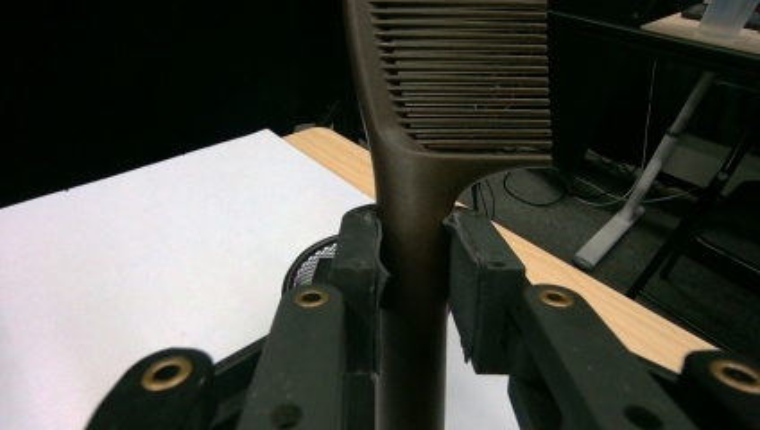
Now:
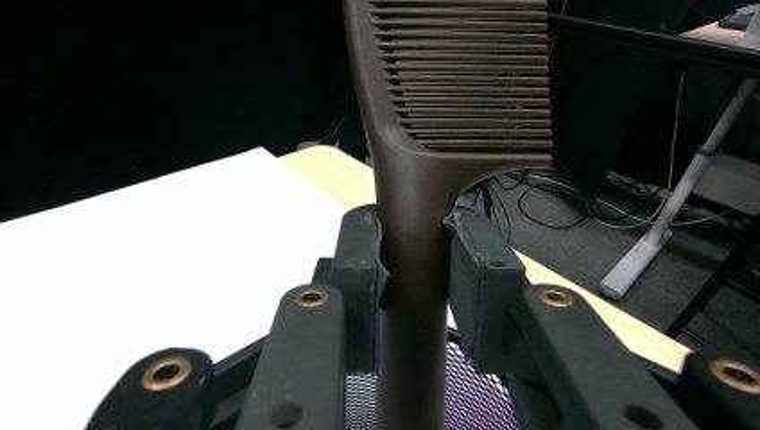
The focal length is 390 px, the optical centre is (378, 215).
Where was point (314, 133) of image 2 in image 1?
[310, 116]
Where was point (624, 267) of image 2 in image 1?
[598, 241]
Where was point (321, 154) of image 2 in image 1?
[319, 136]
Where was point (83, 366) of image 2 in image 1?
[154, 289]
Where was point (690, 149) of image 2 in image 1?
[662, 131]
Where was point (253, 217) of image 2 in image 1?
[267, 187]
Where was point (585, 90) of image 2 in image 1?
[566, 74]
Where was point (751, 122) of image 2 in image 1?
[714, 106]
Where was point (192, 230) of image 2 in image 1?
[219, 197]
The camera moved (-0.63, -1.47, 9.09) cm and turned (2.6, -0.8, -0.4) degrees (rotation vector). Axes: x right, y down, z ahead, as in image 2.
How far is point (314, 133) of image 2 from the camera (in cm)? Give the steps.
Same point in image 1: (310, 116)
Lens distortion: small
Without the rotation = (310, 116) rotated by (-2.6, 0.8, 0.4) degrees = (317, 134)
Disparity in x = 317 − 314 = 3 px, too small to triangulate
Depth ≈ 127.3 cm
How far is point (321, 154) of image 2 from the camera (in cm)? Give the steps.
Same point in image 1: (319, 136)
Lens distortion: small
Without the rotation = (319, 136) rotated by (-2.6, 0.8, 0.4) degrees = (325, 154)
Disparity in x = 325 − 321 = 4 px, too small to triangulate
Depth ≈ 49.9 cm
